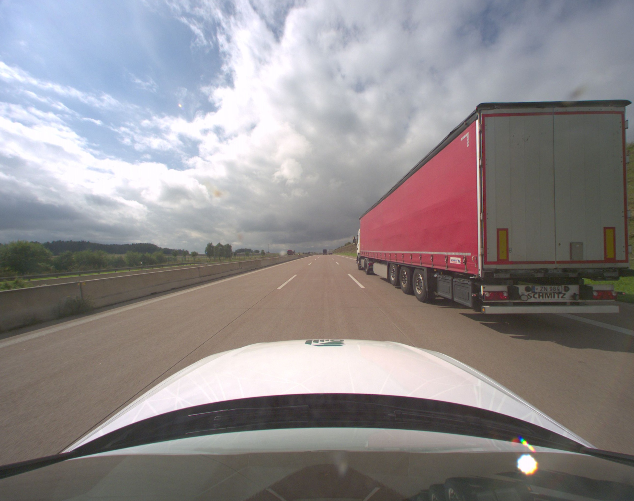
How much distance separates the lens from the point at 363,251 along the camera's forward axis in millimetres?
16169

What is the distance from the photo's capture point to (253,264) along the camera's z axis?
867 inches

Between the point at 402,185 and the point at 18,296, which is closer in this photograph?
the point at 18,296

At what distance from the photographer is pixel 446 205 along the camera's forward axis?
530 cm

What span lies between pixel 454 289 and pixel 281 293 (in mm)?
5664

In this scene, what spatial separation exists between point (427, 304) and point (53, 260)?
267 ft

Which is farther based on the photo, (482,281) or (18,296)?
(18,296)

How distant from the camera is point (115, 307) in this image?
6.83m

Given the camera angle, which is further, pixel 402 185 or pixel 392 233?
pixel 392 233

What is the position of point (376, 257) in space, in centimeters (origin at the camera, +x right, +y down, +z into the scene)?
(287, 42, 1249)

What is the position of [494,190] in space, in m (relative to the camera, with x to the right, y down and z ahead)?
(2.71, -0.90, 3.70)

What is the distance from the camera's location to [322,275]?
49.3 ft

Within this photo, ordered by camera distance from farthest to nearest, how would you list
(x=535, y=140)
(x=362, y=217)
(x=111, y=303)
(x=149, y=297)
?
(x=362, y=217), (x=149, y=297), (x=111, y=303), (x=535, y=140)

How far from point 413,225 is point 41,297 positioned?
32.0ft

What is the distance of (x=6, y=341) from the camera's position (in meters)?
4.28

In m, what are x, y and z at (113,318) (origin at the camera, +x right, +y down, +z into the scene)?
(-5.01, 1.66, 5.70)

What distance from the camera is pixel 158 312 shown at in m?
6.24

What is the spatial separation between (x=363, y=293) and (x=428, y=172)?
4383 mm

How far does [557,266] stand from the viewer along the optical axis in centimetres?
313

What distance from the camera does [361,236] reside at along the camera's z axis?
59.1 feet

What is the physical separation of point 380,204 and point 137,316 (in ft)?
32.9

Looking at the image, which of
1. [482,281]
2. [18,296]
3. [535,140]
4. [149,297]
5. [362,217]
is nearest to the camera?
[535,140]

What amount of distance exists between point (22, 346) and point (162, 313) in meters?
2.28
